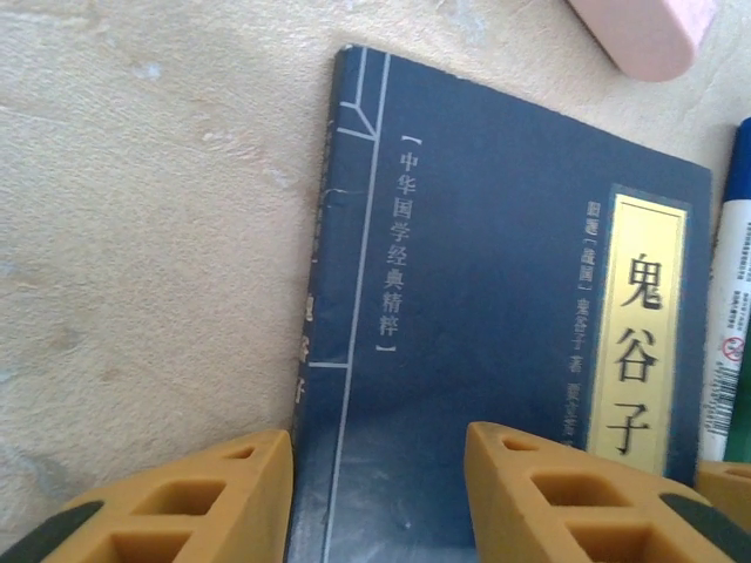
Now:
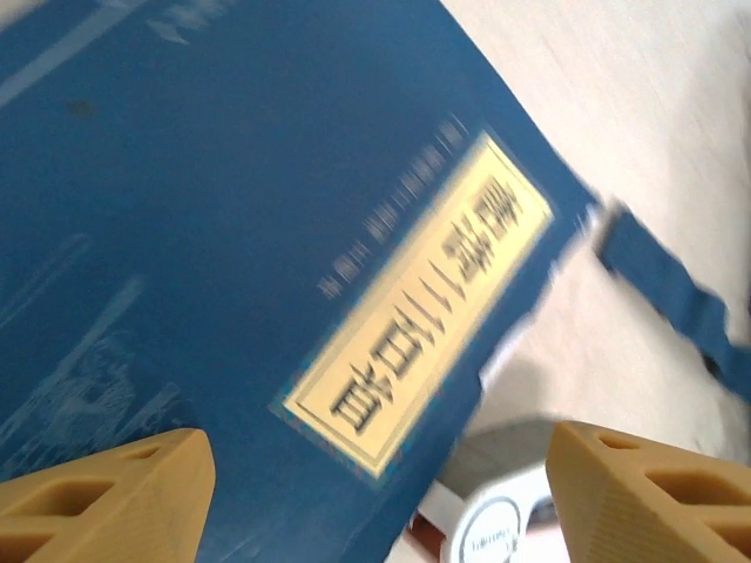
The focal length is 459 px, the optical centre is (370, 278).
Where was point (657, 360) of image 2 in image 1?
out of view
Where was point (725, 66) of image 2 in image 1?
out of view
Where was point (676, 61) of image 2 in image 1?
out of view
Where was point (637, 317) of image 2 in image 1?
out of view
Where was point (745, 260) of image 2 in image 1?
out of view
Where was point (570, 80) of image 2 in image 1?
out of view
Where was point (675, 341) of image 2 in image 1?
out of view
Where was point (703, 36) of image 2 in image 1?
out of view
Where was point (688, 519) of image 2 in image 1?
on the gripper
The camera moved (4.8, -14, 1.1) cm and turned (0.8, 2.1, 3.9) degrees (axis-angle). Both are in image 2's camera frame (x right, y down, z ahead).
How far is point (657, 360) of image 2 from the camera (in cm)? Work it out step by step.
In image 1: out of view, so can't triangulate
Depth ≈ 19.5 cm
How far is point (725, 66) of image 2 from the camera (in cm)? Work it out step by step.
In image 1: out of view, so can't triangulate
Depth ≈ 22.3 cm
